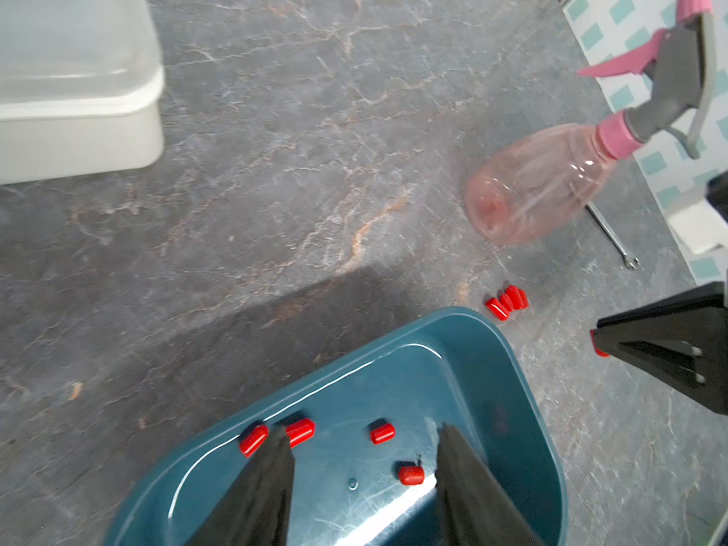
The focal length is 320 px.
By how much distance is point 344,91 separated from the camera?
305mm

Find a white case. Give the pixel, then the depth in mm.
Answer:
[21,114], 138 mm

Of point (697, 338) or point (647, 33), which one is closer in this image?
point (697, 338)

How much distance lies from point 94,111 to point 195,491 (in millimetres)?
198

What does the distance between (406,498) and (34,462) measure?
0.730 feet

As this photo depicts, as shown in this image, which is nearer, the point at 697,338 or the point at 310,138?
the point at 697,338

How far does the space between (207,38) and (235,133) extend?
0.275 feet

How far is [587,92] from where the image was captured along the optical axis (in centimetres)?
49.5

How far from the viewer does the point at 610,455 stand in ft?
1.08

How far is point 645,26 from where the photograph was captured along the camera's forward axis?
0.51 m

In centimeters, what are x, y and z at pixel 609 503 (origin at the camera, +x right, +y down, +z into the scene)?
(23.6, 20.7, 31.4)

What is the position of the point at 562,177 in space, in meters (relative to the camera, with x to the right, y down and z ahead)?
(0.157, -0.071, 0.254)

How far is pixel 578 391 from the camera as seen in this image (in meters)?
0.33

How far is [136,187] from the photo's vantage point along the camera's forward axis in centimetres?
21.3

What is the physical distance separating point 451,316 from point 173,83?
0.861 ft

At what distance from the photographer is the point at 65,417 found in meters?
0.17

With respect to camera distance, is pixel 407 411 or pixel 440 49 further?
pixel 440 49

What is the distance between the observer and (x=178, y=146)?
0.23 metres
